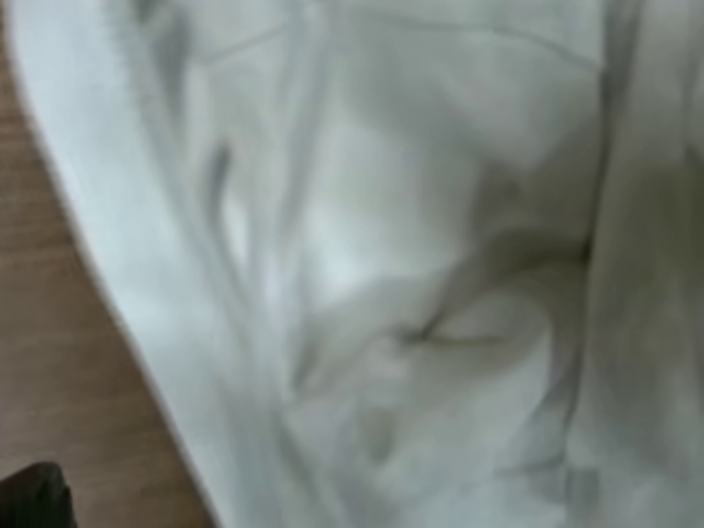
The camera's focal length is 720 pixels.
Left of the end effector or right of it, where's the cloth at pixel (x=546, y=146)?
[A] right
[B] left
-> A
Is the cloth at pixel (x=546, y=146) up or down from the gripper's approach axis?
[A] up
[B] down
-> A
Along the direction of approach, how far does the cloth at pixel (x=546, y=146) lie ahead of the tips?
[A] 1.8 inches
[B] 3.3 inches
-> B
